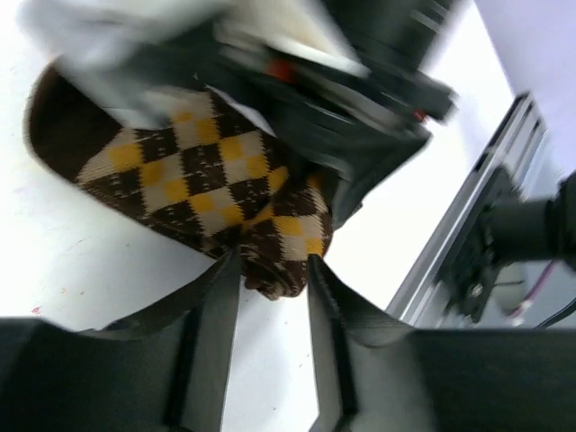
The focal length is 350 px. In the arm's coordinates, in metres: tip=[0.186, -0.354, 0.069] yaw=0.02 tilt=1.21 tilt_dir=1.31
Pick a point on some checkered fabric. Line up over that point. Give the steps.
Checkered fabric: at (204, 180)
Going straight down, the gripper lands at: (213, 269)
Offset right in the image: about -0.016 m
Offset up in the image: about 0.044 m
Image right, in the arm's axes = (cos(yaw), sin(yaw)) = (cos(0.02), sin(0.02)) = (1.000, 0.020)
Image up, in the arm's axes = (-sin(yaw), cos(yaw)) = (-0.020, 1.000)
Move = offset right * image right + offset up * image up = -0.016 * (1.000, 0.020) + 0.044 * (-0.020, 1.000) = (-0.017, 0.044) m
Goal = tip + move = (0.186, -0.354) + (-0.017, 0.044) = (0.169, -0.310) m
Distance to move = sqrt((-0.017)^2 + 0.044^2) = 0.047 m
Already lined up (within 0.02 m)? 0.047 >= 0.02, so no
